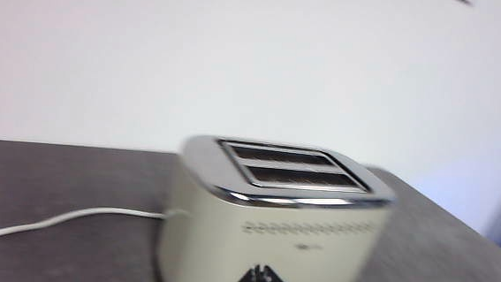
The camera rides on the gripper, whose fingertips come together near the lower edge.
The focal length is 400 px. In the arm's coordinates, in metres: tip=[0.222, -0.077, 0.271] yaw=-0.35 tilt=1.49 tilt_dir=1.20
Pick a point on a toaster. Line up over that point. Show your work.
Toaster: pixel (299, 210)
Going straight down, the gripper lands: below the picture
Gap right in the picture: about 0.064 m
Gap up in the picture: about 0.242 m
Picture right, in the arm's axes = (cos(yaw), sin(yaw)) = (cos(-0.35), sin(-0.35)) = (0.939, -0.343)
Picture up, in the arm's axes = (-sin(yaw), cos(yaw)) = (0.343, 0.939)
Move = gap right * picture right + gap up * picture up = 0.064 * (0.939, -0.343) + 0.242 * (0.343, 0.939) = (0.143, 0.205) m
New position = tip + move = (0.222, -0.077) + (0.143, 0.205) = (0.365, 0.128) m
Distance to move = sqrt(0.143^2 + 0.205^2) = 0.250 m
Lined up already (within 0.02 m)? 0.250 >= 0.02, so no
